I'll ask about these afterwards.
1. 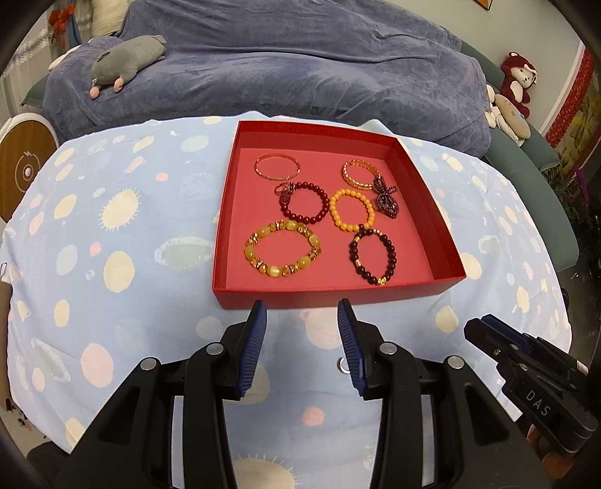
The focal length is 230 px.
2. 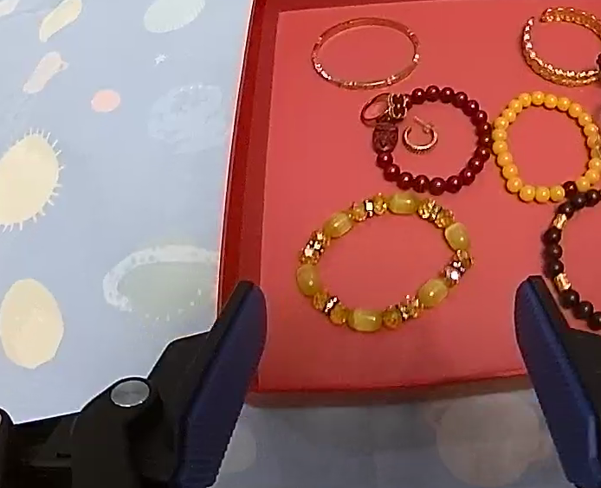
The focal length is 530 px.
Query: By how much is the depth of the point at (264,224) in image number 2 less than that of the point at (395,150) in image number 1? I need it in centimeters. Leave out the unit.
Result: 6.7
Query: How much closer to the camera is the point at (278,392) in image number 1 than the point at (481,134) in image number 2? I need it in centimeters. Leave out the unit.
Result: 8.7
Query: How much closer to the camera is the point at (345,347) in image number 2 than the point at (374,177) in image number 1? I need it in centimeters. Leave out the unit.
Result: 10.2
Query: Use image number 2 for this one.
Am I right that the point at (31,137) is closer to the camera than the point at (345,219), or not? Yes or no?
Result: No.
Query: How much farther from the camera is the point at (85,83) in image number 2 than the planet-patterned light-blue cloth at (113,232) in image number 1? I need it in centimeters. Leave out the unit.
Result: 10.7
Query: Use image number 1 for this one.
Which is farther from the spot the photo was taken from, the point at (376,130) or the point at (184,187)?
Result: point at (376,130)
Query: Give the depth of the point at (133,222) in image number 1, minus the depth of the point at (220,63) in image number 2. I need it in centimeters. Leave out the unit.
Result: -8.4
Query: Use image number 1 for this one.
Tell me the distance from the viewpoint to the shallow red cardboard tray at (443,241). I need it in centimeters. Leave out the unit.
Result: 23.2
